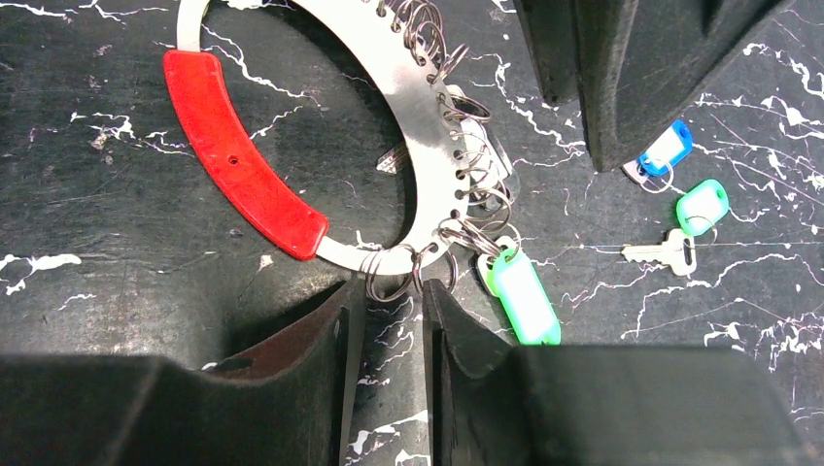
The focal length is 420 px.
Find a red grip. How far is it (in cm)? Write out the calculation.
Position in the image: (282, 216)
Edge pixels: (168, 51), (310, 258)
Size in the image = √((310 − 168)² + (258 − 51)²) = 251 px
Real size ≈ 8.2 cm
Distance = focal length × real size ÷ size in the image = 420 × 8.2 ÷ 251 = 13.7 cm
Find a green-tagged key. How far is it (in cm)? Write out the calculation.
Position in the image: (510, 279)
Edge pixels: (503, 306), (541, 283)
Size in the image = √((541 − 503)² + (306 − 283)²) = 44 px
Real size ≈ 1.9 cm
Distance = focal length × real size ÷ size in the image = 420 × 1.9 ÷ 44 = 18.1 cm
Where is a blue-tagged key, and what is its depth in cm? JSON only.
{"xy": [670, 148], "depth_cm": 22.7}
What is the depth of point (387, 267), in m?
0.155
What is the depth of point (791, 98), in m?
0.293
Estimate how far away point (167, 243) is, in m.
0.133
